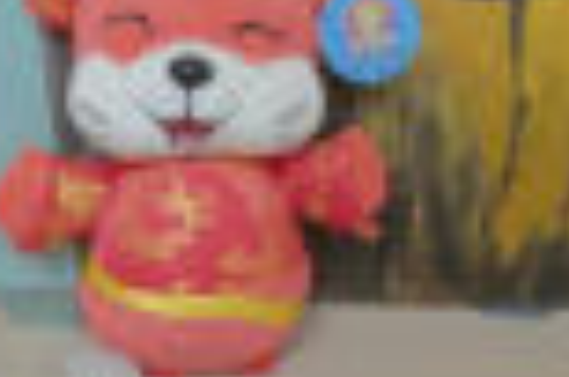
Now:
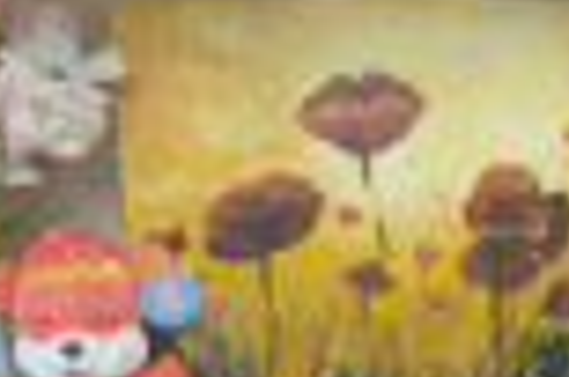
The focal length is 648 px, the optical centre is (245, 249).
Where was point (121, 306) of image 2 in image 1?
[288, 18]
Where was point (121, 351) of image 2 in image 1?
[282, 96]
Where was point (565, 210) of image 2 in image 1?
out of view
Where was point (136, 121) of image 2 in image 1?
out of view
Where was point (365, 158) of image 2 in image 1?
out of view
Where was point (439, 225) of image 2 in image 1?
out of view
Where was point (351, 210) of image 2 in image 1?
out of view
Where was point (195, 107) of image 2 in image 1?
out of view
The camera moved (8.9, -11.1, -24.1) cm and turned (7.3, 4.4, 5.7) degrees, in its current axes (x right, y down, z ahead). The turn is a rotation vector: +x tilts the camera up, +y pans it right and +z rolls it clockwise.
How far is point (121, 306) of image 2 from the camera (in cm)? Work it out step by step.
Match in image 1: (288, 18)
Lens distortion: too large to triangulate
Estimated depth ≈ 51.4 cm
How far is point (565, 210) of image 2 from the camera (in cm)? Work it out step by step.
Match in image 1: out of view, so can't triangulate
Estimated depth ≈ 55.7 cm
